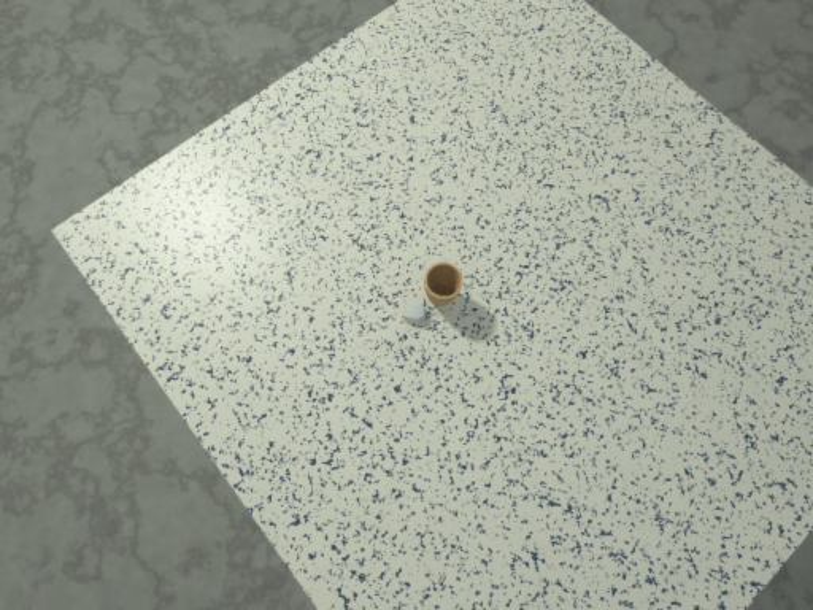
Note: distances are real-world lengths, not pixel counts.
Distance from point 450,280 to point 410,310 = 7.5 cm
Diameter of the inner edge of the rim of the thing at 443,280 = 4.7 cm
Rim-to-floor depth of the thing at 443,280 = 6.7 cm
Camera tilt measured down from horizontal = 74 degrees
